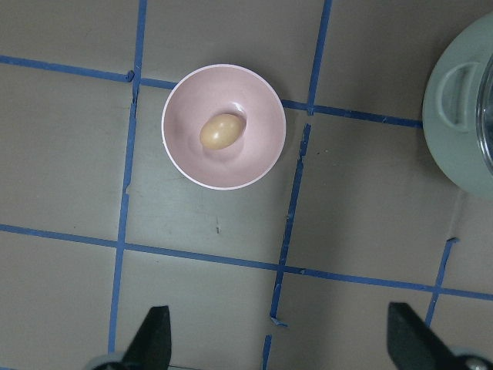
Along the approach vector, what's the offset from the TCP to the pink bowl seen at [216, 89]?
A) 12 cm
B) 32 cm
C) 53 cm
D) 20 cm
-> B
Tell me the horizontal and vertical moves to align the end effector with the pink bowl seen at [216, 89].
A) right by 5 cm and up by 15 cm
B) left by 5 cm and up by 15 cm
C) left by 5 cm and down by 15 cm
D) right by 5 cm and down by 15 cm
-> B
